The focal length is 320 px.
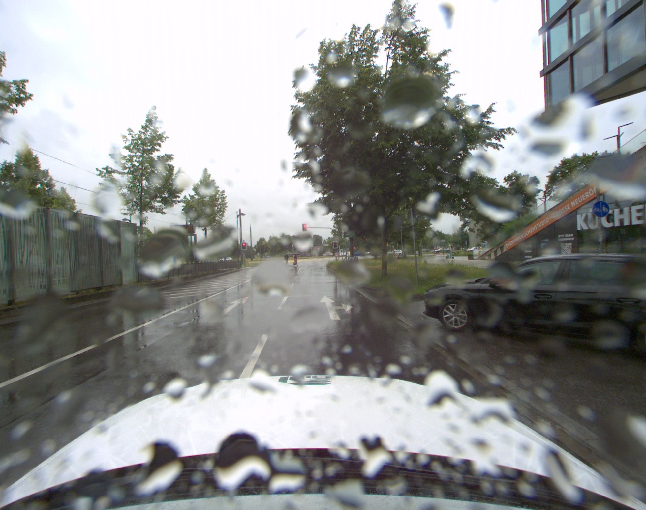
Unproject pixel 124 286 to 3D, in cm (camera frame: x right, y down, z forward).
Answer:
(-818, 129, 1255)

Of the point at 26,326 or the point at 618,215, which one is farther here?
the point at 618,215

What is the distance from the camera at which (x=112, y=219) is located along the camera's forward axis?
12089 mm

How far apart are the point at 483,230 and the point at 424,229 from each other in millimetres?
20746

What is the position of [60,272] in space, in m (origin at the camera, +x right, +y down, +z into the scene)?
(-8.24, 0.55, 9.42)

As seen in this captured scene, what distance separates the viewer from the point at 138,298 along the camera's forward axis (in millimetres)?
11703

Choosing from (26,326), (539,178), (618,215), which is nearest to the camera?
(26,326)

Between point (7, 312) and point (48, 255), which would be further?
point (48, 255)

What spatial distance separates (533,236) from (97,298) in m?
28.4

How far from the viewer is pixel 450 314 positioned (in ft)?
21.0

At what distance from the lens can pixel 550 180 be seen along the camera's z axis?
240 feet

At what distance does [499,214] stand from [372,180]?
6145 centimetres

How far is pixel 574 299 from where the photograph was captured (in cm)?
501

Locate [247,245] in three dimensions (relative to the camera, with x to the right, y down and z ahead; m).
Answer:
(-9.58, -1.21, 39.31)

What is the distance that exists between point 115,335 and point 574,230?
25527mm

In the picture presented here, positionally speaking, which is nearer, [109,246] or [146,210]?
[109,246]

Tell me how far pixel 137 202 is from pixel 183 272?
5.15 metres

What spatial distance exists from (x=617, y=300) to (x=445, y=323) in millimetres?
2491

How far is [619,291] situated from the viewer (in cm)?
468

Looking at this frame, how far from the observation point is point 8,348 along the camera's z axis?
7433 mm

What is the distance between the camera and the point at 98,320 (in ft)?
36.4

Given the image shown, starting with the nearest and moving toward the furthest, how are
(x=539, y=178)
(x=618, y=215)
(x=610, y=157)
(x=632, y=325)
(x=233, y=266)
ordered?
1. (x=632, y=325)
2. (x=610, y=157)
3. (x=618, y=215)
4. (x=233, y=266)
5. (x=539, y=178)

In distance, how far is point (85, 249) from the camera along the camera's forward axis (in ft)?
34.2
